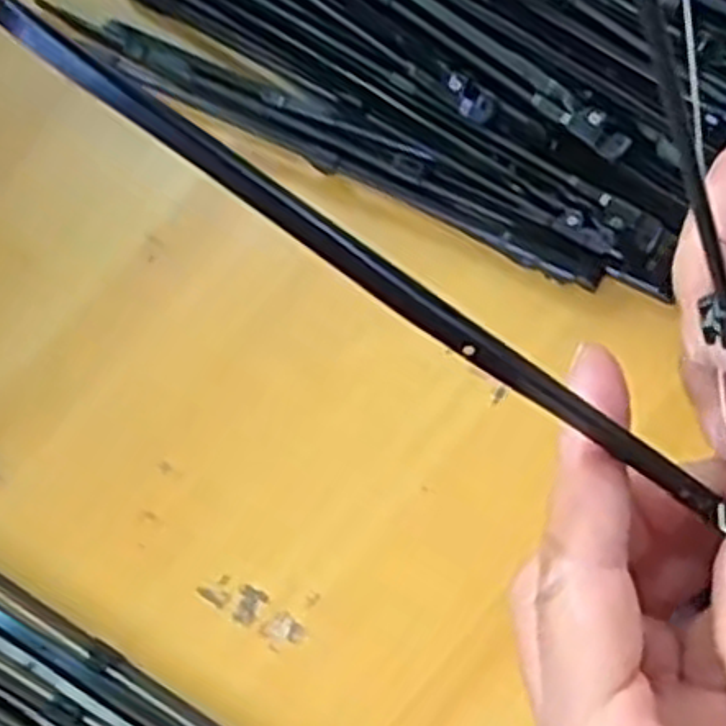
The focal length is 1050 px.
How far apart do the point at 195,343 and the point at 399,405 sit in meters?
0.060

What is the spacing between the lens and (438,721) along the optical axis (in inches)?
10.59

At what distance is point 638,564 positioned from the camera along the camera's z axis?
0.719 ft

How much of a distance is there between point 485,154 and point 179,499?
12.8 centimetres

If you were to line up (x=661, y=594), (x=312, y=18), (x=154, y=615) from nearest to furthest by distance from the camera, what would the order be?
(x=661, y=594), (x=154, y=615), (x=312, y=18)

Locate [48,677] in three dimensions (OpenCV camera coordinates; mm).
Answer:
(-82, 83, 278)

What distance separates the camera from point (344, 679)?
0.894 ft

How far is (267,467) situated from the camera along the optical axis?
0.293 m

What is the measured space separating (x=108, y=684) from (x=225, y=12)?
0.197 meters

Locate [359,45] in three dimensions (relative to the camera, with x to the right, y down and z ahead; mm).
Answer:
(0, -91, 315)

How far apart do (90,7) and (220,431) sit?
0.141m

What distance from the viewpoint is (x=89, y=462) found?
299 millimetres

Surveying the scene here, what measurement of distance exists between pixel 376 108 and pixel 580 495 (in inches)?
6.09

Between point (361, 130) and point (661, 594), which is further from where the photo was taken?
point (361, 130)

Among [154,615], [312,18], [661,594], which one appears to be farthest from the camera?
[312,18]

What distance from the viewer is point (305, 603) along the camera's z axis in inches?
11.03

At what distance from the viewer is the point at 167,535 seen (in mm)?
290

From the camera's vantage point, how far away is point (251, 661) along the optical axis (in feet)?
0.904

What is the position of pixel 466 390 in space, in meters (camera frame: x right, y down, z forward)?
(0.029, 0.008, 0.292)

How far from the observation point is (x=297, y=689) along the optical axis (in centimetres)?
27.2

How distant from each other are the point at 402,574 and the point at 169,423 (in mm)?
77

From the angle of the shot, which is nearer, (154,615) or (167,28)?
(154,615)
